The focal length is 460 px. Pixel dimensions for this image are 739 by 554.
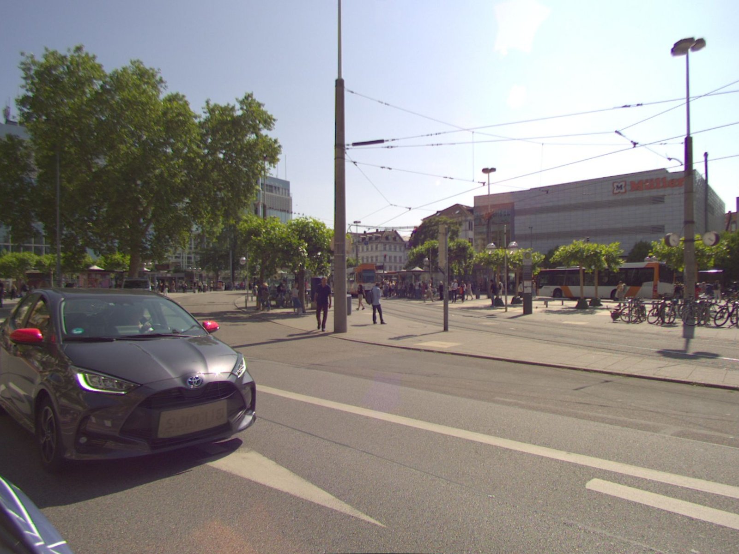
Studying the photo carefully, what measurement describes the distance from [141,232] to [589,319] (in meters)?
31.0

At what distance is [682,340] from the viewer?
48.7ft

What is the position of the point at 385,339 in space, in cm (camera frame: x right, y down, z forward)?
(54, 201, 1526)

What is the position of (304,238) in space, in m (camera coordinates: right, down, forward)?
(-3.34, -1.92, 23.83)

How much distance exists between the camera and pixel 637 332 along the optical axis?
17.2 meters

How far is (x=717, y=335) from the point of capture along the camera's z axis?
15.8 metres

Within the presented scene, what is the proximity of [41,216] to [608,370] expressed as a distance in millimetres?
44474

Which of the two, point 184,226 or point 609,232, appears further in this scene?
point 609,232

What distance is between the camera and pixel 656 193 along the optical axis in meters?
57.8

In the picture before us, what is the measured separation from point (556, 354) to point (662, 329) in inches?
381

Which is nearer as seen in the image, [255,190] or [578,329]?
[578,329]

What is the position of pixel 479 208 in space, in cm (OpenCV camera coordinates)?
(1748, -1044, 7231)

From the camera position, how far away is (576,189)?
73100 mm

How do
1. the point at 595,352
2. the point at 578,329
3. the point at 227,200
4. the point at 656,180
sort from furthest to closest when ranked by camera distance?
the point at 656,180 → the point at 227,200 → the point at 578,329 → the point at 595,352

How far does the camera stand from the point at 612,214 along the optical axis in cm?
6090

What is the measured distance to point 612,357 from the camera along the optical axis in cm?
1144

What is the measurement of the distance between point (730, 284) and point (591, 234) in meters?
17.1

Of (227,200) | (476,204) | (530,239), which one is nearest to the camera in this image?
(227,200)

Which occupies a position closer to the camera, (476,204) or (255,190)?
(255,190)

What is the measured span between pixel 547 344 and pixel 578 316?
13.6m

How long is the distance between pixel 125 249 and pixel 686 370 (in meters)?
38.5

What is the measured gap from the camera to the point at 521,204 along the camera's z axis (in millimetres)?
68306

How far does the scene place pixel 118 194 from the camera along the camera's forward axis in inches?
1105
